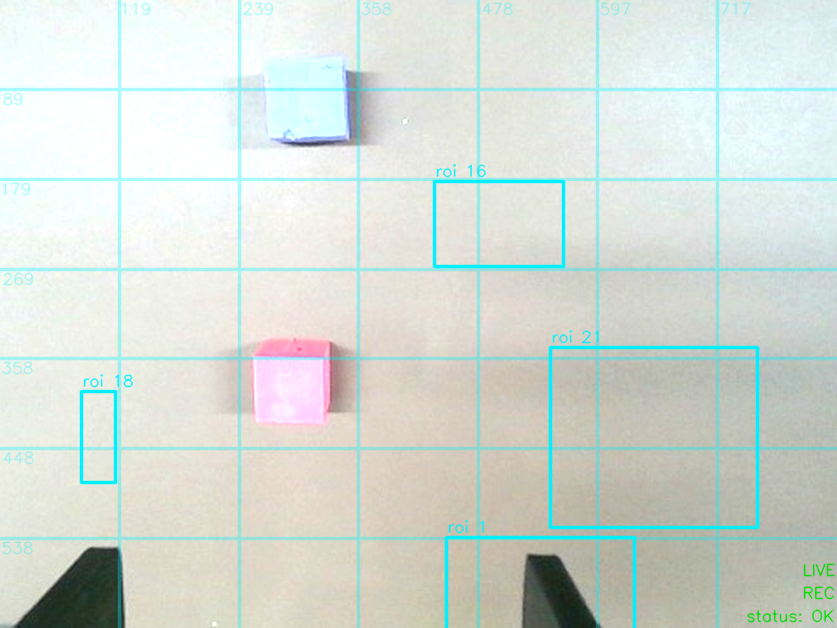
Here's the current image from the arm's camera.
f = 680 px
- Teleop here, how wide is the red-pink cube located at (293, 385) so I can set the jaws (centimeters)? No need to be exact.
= 7
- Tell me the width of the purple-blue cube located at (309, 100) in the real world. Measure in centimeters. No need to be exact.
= 6
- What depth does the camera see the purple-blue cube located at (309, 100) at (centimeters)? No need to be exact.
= 53
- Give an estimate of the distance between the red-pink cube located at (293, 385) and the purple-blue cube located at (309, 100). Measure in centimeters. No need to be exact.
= 23
